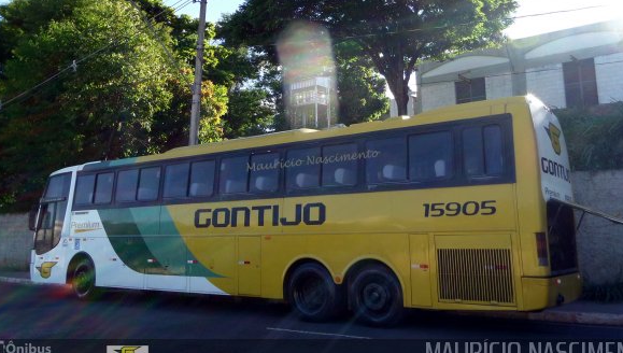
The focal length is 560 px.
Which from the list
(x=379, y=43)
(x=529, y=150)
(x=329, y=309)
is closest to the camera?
(x=529, y=150)

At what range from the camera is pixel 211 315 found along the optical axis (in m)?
10.7

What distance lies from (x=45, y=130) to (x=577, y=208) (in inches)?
702

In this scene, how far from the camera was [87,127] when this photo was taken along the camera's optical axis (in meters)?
19.8

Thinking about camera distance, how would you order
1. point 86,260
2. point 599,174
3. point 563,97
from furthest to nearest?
point 563,97
point 86,260
point 599,174

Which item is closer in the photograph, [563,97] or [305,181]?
[305,181]

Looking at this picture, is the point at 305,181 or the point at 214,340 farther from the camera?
the point at 305,181

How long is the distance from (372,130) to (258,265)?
3.34 meters

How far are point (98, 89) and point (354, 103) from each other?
58.6 feet

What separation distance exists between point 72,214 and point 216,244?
509 centimetres

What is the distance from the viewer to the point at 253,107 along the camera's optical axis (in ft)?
109

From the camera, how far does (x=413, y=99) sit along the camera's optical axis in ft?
103

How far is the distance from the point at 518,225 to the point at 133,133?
15832 millimetres

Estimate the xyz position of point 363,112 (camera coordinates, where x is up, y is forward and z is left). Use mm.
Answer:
(3875, 33745, -3127)

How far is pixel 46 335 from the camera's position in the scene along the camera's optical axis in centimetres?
859

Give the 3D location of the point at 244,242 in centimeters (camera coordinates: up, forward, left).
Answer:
(-127, 1072, 128)

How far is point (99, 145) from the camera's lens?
66.1 ft

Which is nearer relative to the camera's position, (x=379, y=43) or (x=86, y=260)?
(x=86, y=260)

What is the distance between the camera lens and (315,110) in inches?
1299

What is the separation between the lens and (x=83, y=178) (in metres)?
14.0

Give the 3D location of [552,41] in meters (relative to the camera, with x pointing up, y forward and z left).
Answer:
(5.80, 23.85, -10.36)

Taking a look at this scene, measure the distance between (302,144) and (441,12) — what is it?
7501 mm

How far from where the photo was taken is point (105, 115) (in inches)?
751
